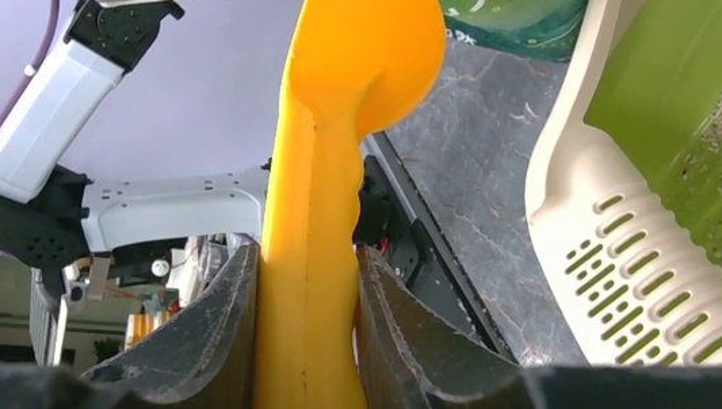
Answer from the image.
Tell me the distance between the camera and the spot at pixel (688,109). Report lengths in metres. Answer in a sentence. The image puts the spot at pixel (688,109) at a depth of 0.35 m.
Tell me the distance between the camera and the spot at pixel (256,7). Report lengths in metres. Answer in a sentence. The image puts the spot at pixel (256,7) at a depth of 0.82 m.
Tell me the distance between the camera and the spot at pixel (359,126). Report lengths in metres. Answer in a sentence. The image puts the spot at pixel (359,126) at a depth of 0.15 m.
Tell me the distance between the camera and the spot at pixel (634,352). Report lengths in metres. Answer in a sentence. The image puts the spot at pixel (634,352) at a depth of 0.28 m.
